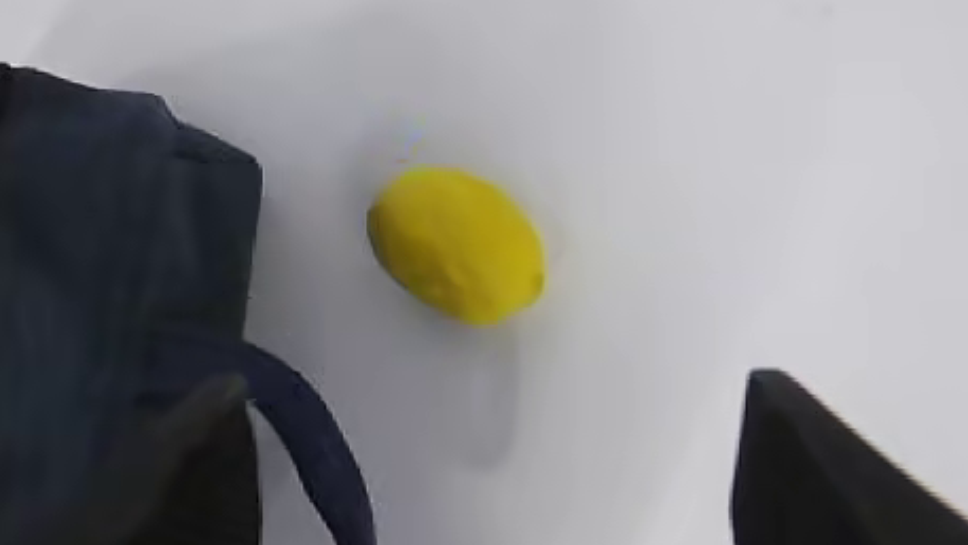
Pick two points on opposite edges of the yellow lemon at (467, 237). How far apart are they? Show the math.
Real size ≈ 5.4 cm
Edges: (412, 293), (509, 195)
Apparent size = √((509 - 412)² + (293 - 195)²) = 138 px
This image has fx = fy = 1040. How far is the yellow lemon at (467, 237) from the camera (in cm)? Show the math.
Distance = focal length × real size / apparent size = 1040 × 5.4 / 138 = 40.7 cm
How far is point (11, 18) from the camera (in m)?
0.448
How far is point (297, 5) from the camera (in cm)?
44.1
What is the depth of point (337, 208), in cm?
42.1
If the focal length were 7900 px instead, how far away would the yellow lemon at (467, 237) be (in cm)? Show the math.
Distance = focal length × real size / apparent size = 7900 × 5.4 / 138 = 309.1 cm
